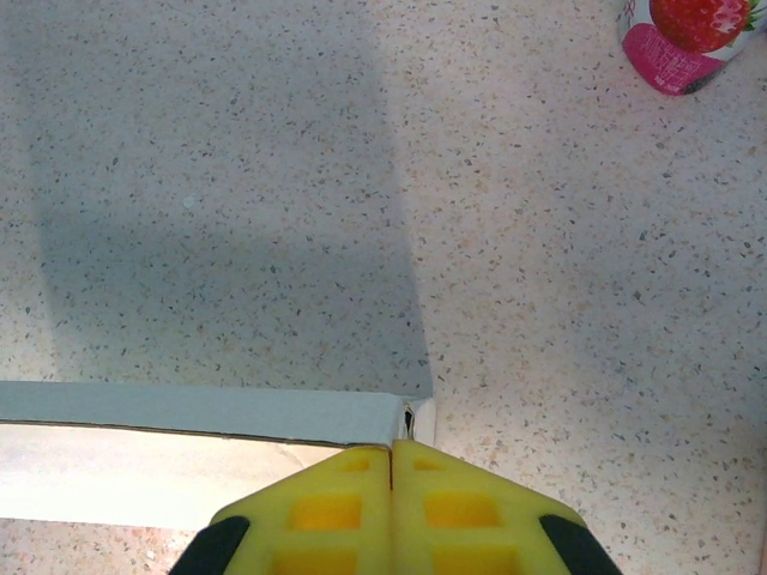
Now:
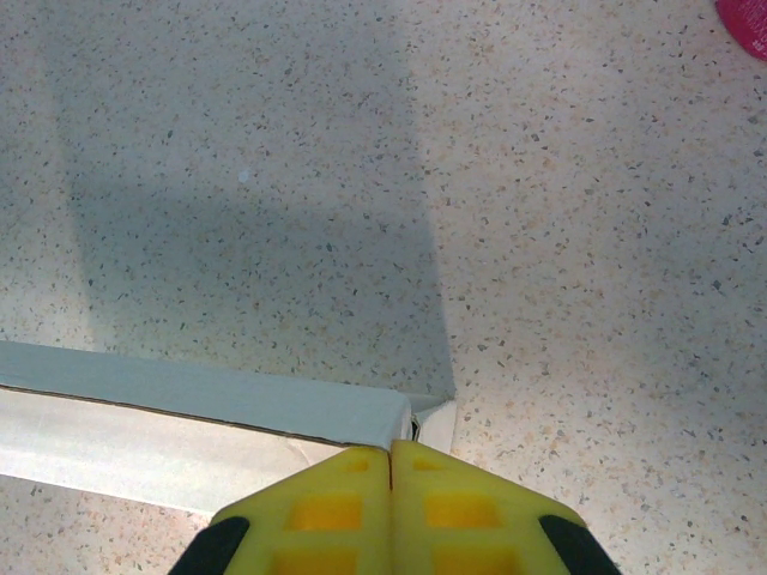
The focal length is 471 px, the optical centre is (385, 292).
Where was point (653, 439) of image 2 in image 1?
[586, 444]
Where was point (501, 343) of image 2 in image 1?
[441, 357]
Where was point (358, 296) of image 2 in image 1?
[301, 316]
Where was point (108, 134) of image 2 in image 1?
[51, 162]
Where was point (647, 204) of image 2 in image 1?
[572, 222]
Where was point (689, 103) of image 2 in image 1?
[605, 130]
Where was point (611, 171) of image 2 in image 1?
[538, 192]
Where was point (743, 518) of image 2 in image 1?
[671, 516]
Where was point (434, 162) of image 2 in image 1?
[374, 186]
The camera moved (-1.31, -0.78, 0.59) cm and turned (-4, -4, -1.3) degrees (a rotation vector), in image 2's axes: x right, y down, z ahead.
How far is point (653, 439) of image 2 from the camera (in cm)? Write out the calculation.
Same point in image 1: (586, 444)
Lens distortion: small
Without the rotation = (586, 444) rotated by (4, 4, 1.3) degrees = (618, 418)
Parallax in x = 618 - 653 = -35 px
Pixels from centre = 618 - 385 = 233 px
Depth = (focal length * move right - pixels from centre * move ahead) / parallax = (471 * (-1.31) - 233 * 0.59) / (-35) = (-617.01 - 137.47) / (-35) = -754.48 / (-35) = 21.6 cm
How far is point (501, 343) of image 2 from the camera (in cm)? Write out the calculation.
Same point in image 1: (441, 357)
Lens distortion: small
Without the rotation = (441, 357) rotated by (4, 4, 1.3) degrees = (473, 326)
Parallax in x = 473 - 501 = -28 px
Pixels from centre = 473 - 385 = 88 px
Depth = (focal length * move right - pixels from centre * move ahead) / parallax = (471 * (-1.31) - 88 * 0.59) / (-28) = (-617.01 - 51.92) / (-28) = -668.93 / (-28) = 23.9 cm
